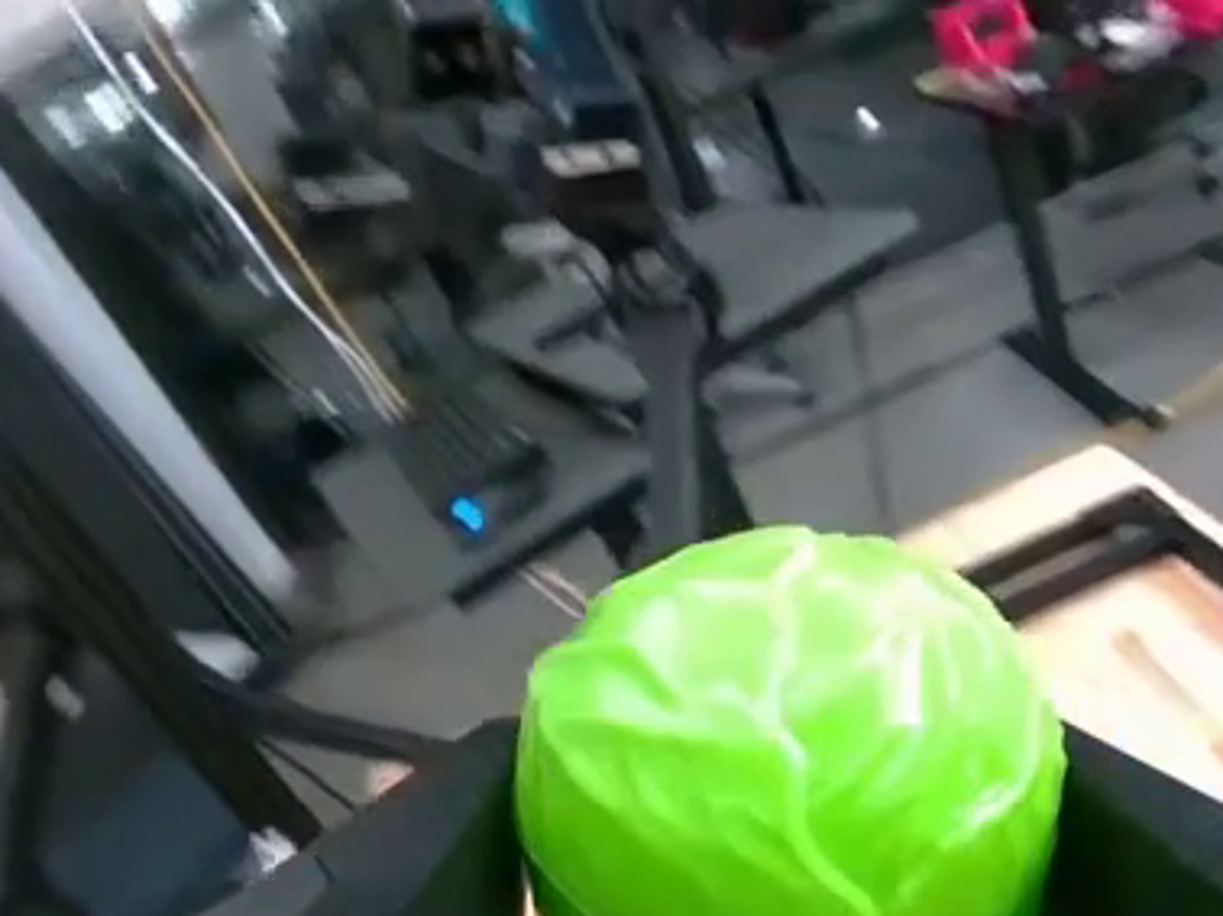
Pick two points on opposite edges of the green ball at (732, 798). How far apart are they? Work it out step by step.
Actual span ~ 4.6 cm
Endpoints: (519, 766), (1050, 848)
Span in pixels = sqrt((1050 - 519)**2 + (848 - 766)**2) = 537 px
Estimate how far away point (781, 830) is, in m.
0.080
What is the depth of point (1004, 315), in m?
3.304
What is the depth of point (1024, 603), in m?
0.840
